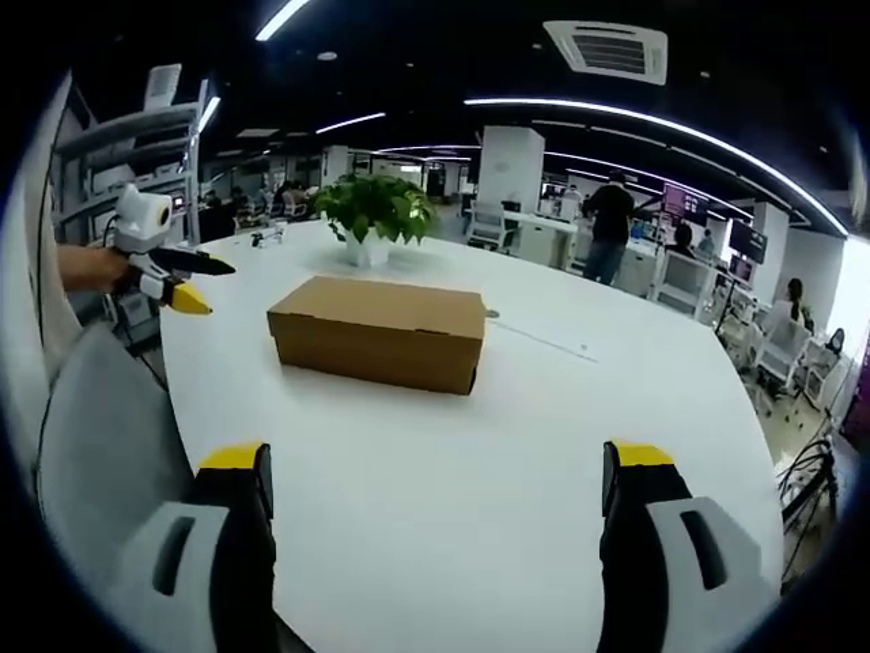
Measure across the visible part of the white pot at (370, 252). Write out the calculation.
True span ≈ 13.9 cm
Opposite edges: (346, 250), (390, 245)
Apparent span = √((390 − 346)² + (250 − 245)²) = 44 px
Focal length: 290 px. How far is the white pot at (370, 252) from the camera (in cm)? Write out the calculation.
Distance = focal length × true span / apparent span = 290 × 13.9 / 44 = 91.6 cm
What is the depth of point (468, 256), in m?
1.083
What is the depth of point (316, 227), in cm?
157.6
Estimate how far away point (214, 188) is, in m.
4.462
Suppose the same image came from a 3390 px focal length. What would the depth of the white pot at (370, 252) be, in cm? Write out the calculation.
Distance = focal length × true span / apparent span = 3390 × 13.9 / 44 = 1070.9 cm
